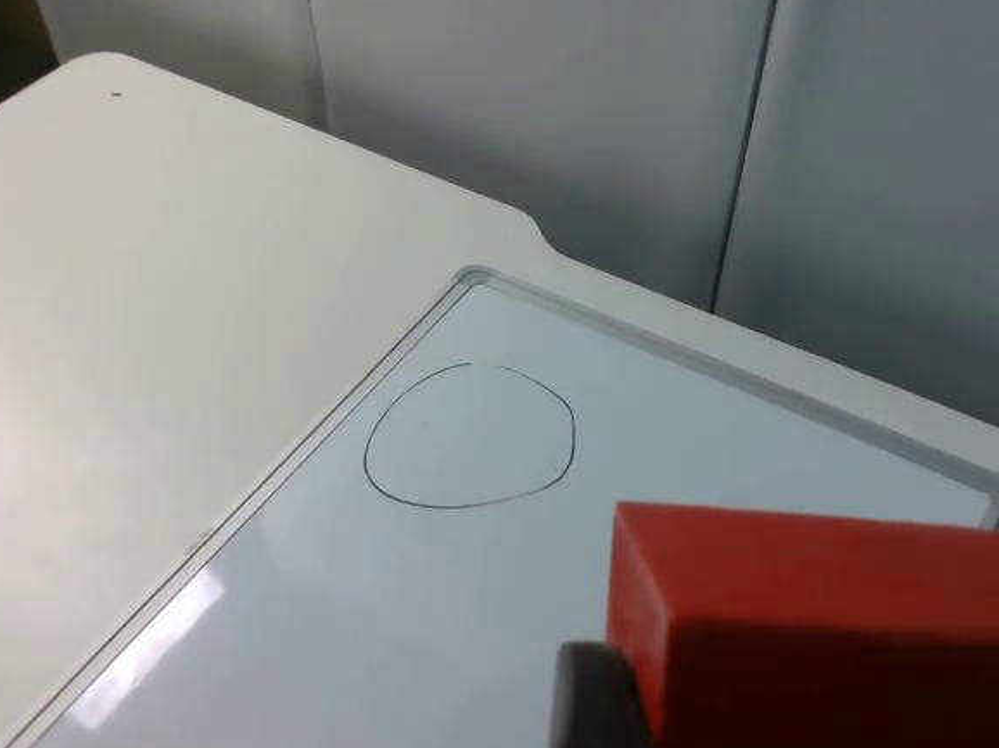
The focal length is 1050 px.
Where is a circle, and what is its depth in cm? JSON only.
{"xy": [474, 436], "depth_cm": 67.1}
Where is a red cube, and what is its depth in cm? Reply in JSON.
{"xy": [811, 598], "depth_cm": 9.9}
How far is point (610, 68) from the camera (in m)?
0.751
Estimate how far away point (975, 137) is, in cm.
62.4
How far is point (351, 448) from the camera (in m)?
0.670
